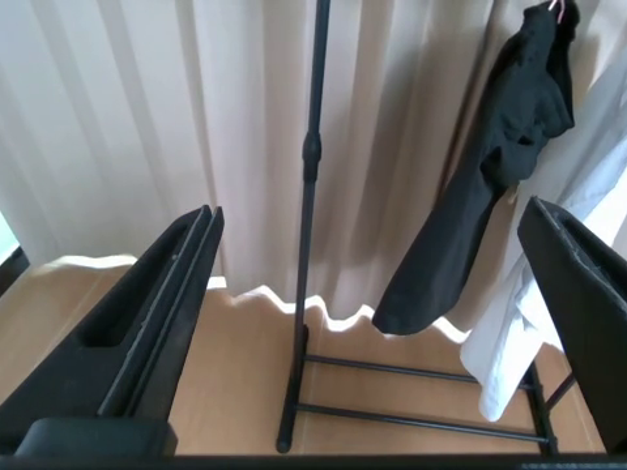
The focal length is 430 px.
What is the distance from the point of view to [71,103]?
1.152m

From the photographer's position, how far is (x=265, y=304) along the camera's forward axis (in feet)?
5.175

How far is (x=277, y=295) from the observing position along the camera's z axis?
5.020ft

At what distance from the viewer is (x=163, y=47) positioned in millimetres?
990

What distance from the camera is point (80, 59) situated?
1.057 m

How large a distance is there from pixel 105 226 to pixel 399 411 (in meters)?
1.113

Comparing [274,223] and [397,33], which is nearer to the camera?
[397,33]

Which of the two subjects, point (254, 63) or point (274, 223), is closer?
point (254, 63)

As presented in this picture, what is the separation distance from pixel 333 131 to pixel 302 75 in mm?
152

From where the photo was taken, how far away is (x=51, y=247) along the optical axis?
1590mm

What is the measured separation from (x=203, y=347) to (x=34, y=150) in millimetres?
775

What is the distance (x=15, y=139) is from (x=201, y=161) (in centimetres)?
56.5

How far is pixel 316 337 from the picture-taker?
4.768ft

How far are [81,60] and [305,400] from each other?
42.65 inches

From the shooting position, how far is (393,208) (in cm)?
117.9

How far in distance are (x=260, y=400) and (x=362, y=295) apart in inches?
18.52

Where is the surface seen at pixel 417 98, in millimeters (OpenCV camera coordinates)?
(235, -307, 946)

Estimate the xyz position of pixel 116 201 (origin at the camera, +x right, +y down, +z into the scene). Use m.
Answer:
(-0.609, -0.104, 1.366)

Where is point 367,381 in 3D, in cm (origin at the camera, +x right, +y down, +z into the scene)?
(17.2, 46.0, 132.5)

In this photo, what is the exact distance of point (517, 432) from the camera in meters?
1.211

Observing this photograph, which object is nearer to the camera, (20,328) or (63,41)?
(63,41)
